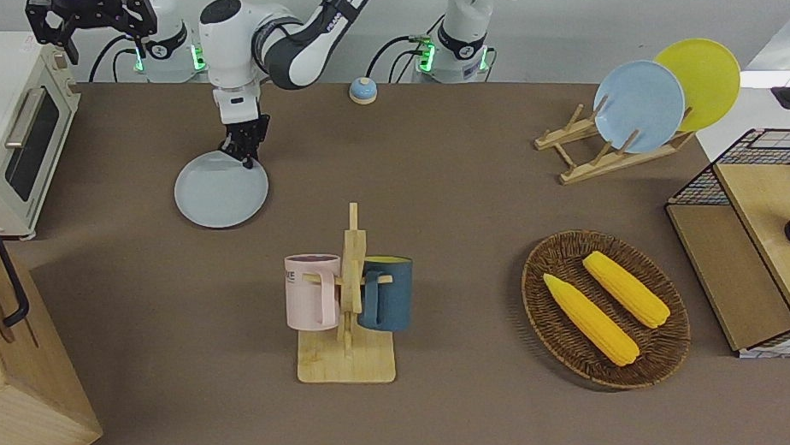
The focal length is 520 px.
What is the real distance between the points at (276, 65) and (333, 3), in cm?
13.1
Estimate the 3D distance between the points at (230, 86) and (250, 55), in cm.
6.4
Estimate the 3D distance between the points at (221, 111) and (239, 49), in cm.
11.4
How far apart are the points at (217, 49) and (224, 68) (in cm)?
3.8
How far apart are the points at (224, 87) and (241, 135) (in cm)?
13.0
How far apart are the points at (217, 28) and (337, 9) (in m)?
0.192
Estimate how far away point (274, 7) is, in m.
0.897
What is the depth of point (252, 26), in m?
0.874
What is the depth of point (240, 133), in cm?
101.3
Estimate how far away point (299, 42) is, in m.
0.822
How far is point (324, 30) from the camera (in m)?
0.828
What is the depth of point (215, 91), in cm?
92.5
